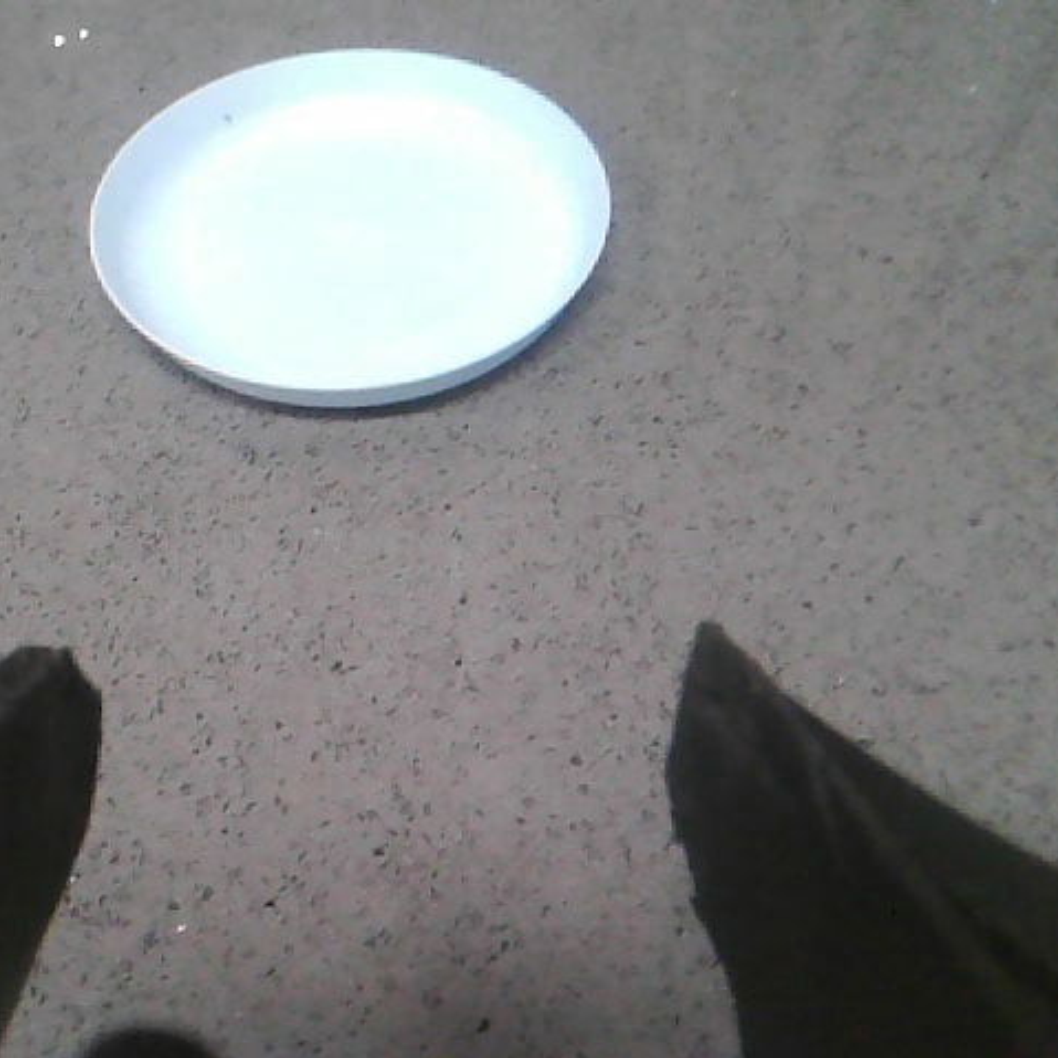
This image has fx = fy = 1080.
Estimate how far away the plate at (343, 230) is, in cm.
37.5
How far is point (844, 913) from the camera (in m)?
0.08
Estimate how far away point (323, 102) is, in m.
0.44
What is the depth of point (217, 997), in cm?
24.8
